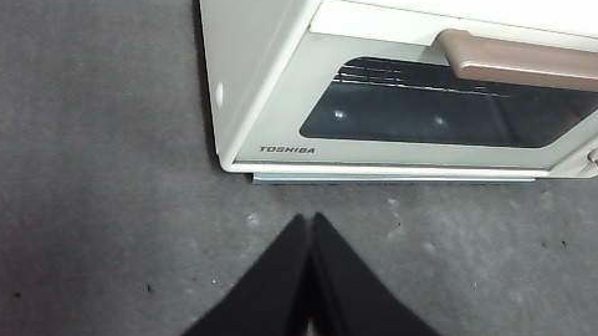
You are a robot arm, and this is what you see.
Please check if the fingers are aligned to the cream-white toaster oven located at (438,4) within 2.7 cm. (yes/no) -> no
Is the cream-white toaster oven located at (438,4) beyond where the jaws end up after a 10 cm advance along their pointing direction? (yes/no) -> yes
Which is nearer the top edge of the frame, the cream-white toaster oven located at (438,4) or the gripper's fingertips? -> the cream-white toaster oven located at (438,4)
